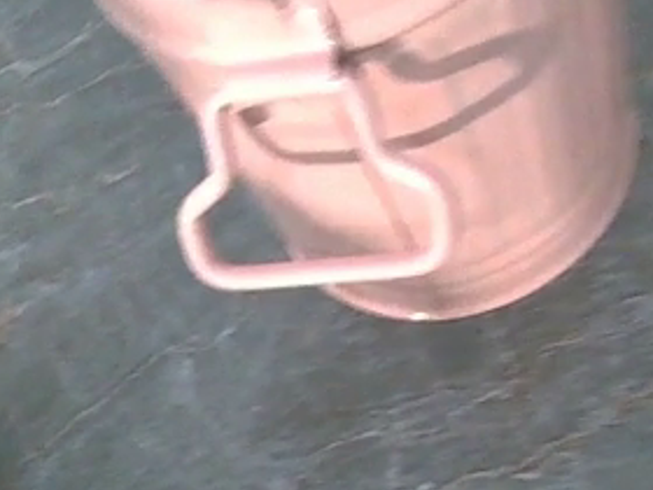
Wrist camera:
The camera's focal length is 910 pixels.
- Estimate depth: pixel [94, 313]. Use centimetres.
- approximately 25.2cm
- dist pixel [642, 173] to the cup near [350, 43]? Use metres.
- approximately 0.112m
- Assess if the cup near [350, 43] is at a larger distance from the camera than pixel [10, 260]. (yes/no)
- no
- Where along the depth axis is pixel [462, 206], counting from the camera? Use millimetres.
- approximately 175mm
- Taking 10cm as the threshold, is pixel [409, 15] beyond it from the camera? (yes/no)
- yes
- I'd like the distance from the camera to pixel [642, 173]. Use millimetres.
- approximately 218mm
